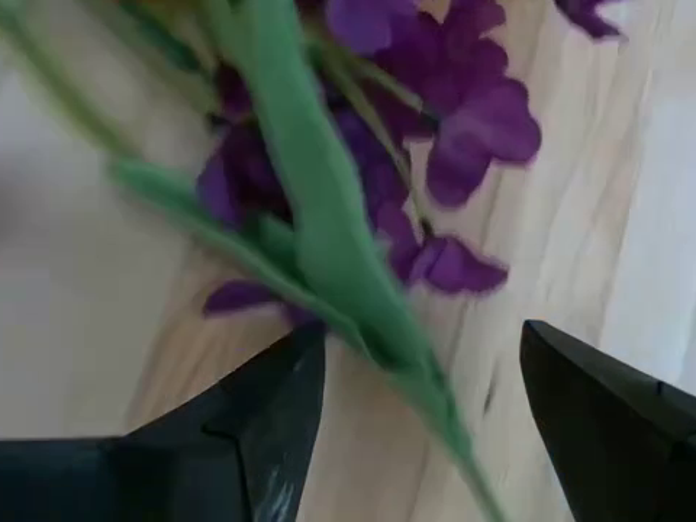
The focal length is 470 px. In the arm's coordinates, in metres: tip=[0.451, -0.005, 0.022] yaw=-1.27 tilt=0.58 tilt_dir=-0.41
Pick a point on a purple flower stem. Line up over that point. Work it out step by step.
Purple flower stem: at (347, 247)
Where the gripper would land: (385, 334)
Error right in the image ≈ -0.022 m
Error up in the image ≈ 0.020 m
Image right, in the arm's axes = (cos(yaw), sin(yaw)) = (cos(-1.27), sin(-1.27)) = (0.296, -0.955)
Image up, in the arm's axes = (-sin(yaw), cos(yaw)) = (0.955, 0.296)
Move = error right · image right + error up · image up = -0.022 · (0.296, -0.955) + 0.020 · (0.955, 0.296) = (0.013, 0.027) m
Goal = tip + move = (0.451, -0.005) + (0.013, 0.027) = (0.464, 0.022) m
Distance to move = √(0.013² + 0.027²) = 0.030 m
Lined up to begin with (within 0.02 m)? 0.030 ≥ 0.02, so no
